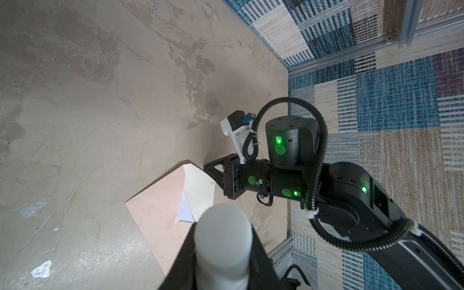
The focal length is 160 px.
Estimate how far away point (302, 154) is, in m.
0.226
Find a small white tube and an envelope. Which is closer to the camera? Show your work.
Small white tube: at (223, 236), depth ≈ 6.3 cm
Envelope: at (171, 204), depth ≈ 31.1 cm
Depths: 6.3 < 31.1
Answer: small white tube
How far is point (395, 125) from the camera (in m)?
0.552
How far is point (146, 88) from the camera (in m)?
0.286
